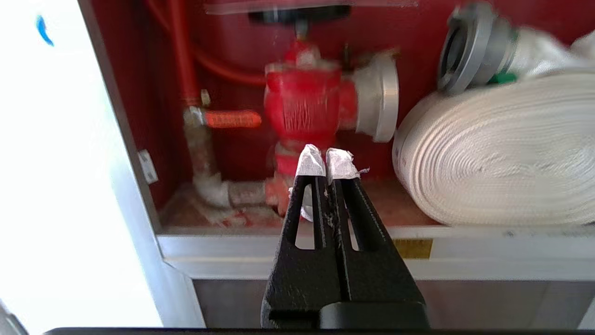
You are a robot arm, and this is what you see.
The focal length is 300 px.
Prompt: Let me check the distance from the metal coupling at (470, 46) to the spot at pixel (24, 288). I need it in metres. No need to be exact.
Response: 1.12 m

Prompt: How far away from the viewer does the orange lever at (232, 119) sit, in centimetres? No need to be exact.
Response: 36 cm

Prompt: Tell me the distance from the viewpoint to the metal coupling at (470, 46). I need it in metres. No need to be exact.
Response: 0.32 m

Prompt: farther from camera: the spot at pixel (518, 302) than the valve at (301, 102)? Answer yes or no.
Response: Yes

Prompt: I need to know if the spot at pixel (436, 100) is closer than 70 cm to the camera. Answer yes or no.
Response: Yes

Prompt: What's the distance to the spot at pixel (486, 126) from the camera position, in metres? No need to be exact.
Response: 0.34 m

